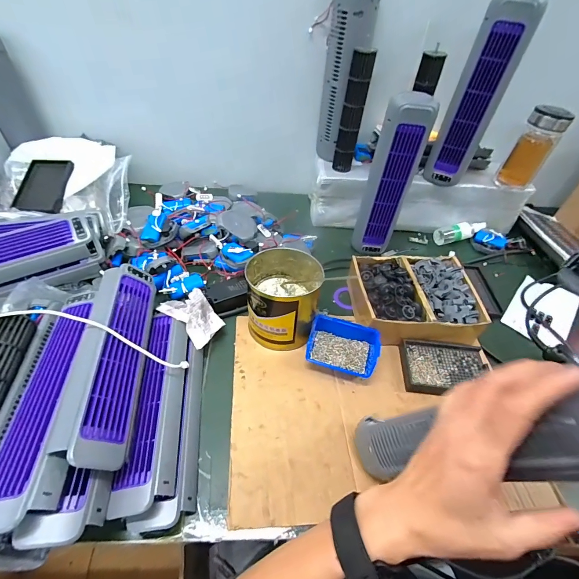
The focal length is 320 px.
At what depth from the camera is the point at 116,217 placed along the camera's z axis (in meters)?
0.667

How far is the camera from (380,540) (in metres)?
0.207

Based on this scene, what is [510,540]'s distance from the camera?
194 millimetres

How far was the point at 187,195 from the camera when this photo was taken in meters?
0.820

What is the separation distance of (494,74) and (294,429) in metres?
0.690

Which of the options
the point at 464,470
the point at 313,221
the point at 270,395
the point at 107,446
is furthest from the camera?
the point at 313,221

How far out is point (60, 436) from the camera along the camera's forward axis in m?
0.324

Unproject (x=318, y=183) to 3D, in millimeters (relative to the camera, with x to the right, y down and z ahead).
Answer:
(65, -236, 743)

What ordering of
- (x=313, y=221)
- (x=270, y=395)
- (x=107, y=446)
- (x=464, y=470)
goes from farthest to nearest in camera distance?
(x=313, y=221) > (x=270, y=395) > (x=107, y=446) > (x=464, y=470)

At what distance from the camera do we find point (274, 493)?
0.383 m

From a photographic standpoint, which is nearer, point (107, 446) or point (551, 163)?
point (107, 446)

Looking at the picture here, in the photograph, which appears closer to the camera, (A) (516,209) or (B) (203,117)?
(A) (516,209)

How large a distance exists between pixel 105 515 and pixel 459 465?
34.9 centimetres

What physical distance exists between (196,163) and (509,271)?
0.854 m

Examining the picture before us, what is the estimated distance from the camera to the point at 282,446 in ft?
1.394

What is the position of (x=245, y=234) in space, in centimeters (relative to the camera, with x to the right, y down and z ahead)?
(-8.9, -10.9, 66.1)

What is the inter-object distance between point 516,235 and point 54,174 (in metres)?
1.063

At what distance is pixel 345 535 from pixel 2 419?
393 mm

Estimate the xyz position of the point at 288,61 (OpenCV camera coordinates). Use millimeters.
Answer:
(-4, -566, 845)

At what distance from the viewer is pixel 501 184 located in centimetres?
75.4

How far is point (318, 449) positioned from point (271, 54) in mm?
920

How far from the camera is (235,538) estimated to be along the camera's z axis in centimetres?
34.7
